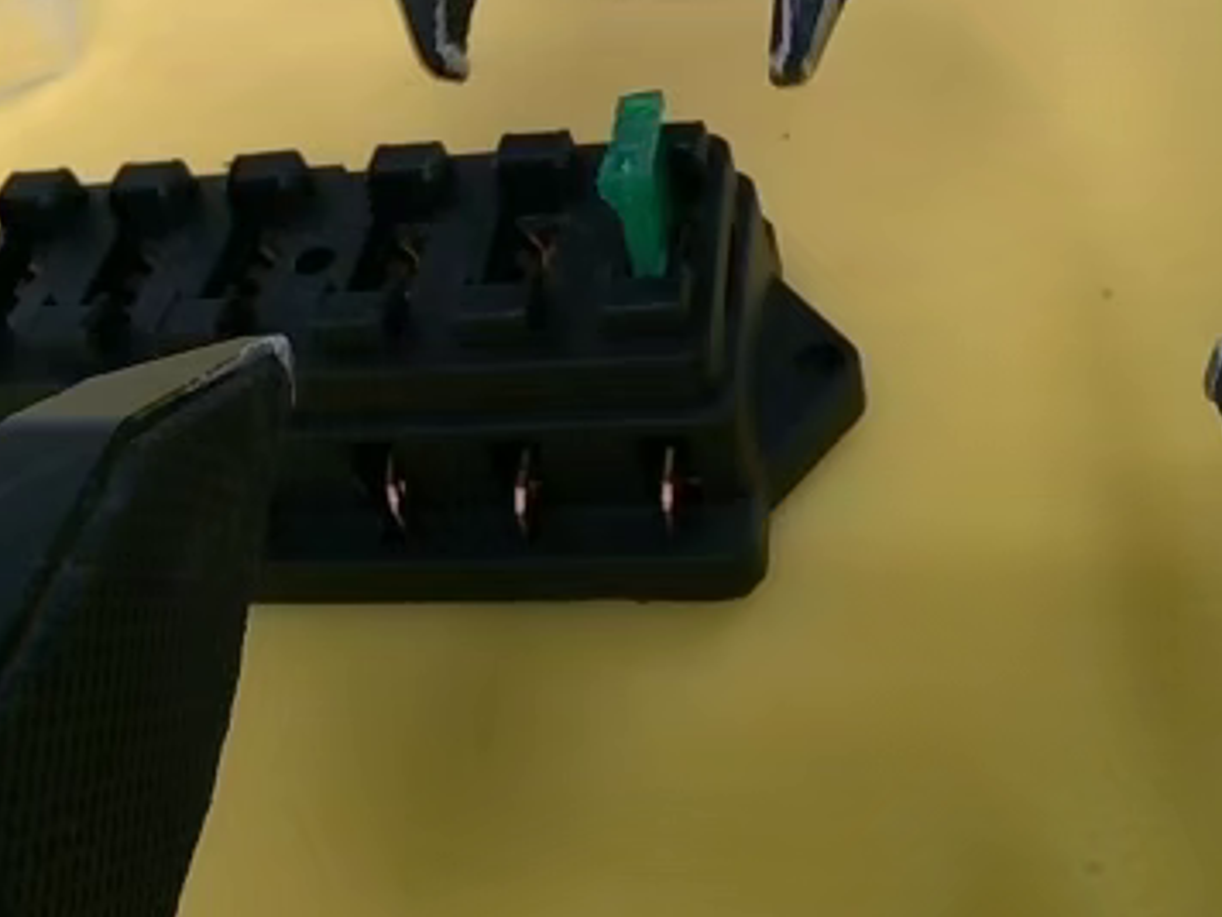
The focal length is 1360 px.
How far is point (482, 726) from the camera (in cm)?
13.1
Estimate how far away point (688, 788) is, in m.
0.121
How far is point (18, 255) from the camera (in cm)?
16.0
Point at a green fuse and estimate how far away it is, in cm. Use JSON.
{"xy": [629, 183], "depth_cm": 12.9}
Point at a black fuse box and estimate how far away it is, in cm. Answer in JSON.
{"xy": [530, 417], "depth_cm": 13.3}
